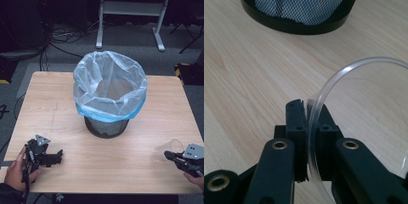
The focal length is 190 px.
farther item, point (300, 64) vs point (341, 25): point (341, 25)
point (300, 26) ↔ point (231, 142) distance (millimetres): 182
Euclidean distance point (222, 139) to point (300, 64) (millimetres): 129
